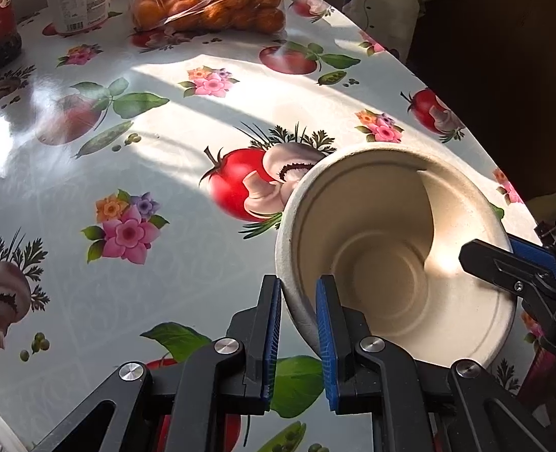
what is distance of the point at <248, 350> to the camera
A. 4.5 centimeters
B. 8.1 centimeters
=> B
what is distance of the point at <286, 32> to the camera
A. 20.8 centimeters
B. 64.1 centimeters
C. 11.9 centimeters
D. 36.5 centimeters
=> D
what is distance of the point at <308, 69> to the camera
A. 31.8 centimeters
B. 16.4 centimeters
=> A
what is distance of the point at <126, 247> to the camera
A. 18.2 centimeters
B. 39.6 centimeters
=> A
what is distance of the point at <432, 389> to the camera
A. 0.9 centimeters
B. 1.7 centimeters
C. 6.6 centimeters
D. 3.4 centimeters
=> C
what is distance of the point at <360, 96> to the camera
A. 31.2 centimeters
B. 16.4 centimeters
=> A
